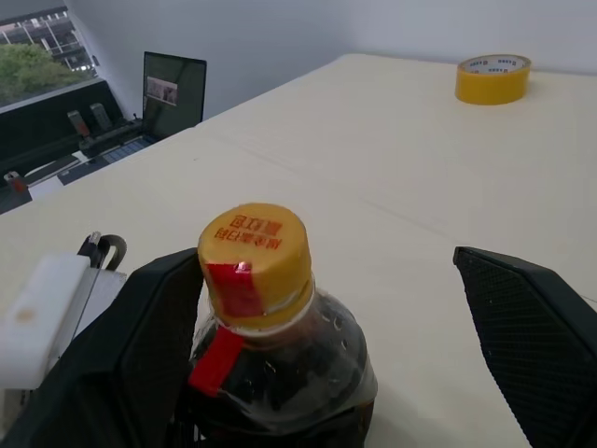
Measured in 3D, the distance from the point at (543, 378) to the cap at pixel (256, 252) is 6.4 centimetres.
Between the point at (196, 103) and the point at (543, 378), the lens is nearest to the point at (543, 378).
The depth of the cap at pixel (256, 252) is 9.0 centimetres.
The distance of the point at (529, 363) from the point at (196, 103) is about 89.6 centimetres.
